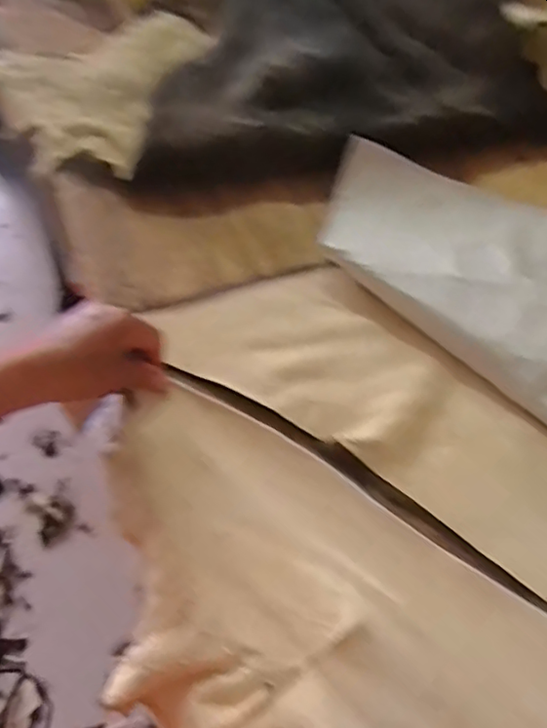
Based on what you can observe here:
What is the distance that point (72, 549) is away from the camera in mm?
1216

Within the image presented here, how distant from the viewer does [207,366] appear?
18.25 inches

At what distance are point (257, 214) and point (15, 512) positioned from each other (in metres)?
1.005

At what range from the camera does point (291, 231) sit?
1.889 ft

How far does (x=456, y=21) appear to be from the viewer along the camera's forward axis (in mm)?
649

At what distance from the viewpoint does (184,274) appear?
52.9 centimetres

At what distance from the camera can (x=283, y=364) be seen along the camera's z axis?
18.64 inches

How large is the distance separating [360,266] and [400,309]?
5.1 cm

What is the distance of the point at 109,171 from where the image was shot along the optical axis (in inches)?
22.60

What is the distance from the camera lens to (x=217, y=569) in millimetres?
368

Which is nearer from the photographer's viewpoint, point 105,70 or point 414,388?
point 414,388

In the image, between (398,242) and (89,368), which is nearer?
(89,368)

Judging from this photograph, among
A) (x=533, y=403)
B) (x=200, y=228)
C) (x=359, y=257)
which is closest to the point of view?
(x=533, y=403)

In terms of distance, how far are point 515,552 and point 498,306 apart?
213 millimetres

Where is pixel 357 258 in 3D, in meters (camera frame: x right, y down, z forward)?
(0.074, -0.091, 0.508)

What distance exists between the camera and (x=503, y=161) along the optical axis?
0.631 metres

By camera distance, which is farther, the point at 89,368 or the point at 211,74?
the point at 211,74

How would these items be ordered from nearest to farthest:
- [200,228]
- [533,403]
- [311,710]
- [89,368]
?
[311,710]
[89,368]
[533,403]
[200,228]

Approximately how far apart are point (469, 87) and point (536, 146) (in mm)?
106

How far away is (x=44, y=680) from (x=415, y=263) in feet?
3.534

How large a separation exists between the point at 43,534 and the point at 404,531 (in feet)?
3.434

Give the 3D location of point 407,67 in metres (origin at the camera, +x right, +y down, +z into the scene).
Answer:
(0.143, -0.313, 0.634)

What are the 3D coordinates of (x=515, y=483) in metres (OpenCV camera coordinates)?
(0.185, 0.092, 0.422)
